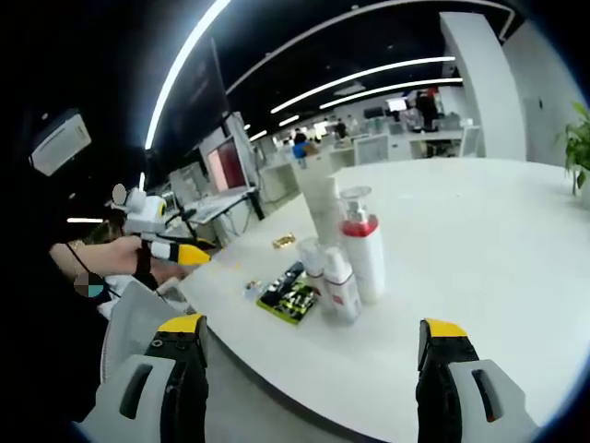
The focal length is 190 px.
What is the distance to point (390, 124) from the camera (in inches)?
143.14

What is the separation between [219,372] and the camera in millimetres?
234

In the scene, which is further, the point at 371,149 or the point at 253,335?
the point at 371,149

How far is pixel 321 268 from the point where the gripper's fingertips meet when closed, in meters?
0.107

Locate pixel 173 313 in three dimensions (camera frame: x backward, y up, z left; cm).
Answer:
(-28.0, -15.8, 25.1)

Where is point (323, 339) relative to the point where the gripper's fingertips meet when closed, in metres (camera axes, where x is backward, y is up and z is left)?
(-0.112, -0.096, -0.011)

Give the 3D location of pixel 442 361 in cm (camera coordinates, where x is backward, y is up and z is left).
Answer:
(-5.3, -5.6, -5.8)

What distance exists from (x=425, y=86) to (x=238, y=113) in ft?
16.388

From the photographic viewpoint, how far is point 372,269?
0.235 metres

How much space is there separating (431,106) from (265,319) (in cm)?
476.2

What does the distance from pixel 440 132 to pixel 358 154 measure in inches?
67.80

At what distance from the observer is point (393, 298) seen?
0.259 metres

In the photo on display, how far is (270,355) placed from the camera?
0.769 feet

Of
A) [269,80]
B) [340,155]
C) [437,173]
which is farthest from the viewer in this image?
[269,80]

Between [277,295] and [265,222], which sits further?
[265,222]

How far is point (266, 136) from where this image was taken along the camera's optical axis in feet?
15.746

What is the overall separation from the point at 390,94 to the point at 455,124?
227.8 centimetres

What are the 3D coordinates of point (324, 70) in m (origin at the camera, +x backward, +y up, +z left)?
(-3.309, 3.596, -0.411)

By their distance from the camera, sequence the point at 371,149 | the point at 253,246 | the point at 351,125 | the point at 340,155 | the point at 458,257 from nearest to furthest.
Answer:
the point at 458,257
the point at 253,246
the point at 371,149
the point at 340,155
the point at 351,125

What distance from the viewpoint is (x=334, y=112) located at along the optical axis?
15.113ft

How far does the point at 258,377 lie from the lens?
0.218m

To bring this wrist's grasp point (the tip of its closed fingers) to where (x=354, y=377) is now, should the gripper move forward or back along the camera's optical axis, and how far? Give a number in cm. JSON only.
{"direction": "forward", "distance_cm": 4.6}

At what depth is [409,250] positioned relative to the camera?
0.338 metres

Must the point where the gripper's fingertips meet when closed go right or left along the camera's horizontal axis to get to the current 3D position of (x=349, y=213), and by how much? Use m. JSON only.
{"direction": "right", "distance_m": 0.039}

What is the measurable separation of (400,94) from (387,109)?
23.50 inches

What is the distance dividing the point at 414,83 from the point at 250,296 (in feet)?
19.048

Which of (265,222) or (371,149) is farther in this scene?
(371,149)
